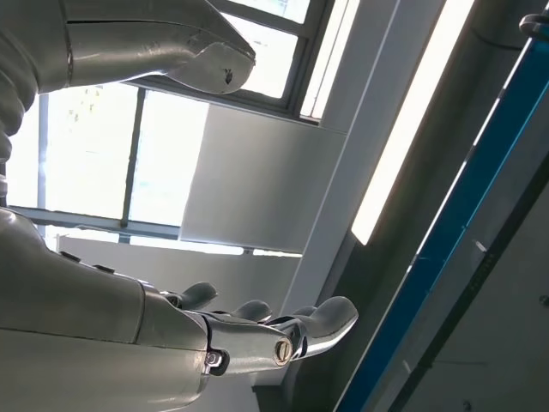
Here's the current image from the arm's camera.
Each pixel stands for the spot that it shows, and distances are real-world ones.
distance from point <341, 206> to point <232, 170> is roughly 64 cm
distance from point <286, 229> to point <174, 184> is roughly 74 cm
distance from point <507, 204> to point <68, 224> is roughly 231 cm
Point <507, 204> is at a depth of 132 cm.
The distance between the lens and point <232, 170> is 206 cm.
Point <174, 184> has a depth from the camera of 219 cm.
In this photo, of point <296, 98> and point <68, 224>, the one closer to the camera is point <296, 98>.
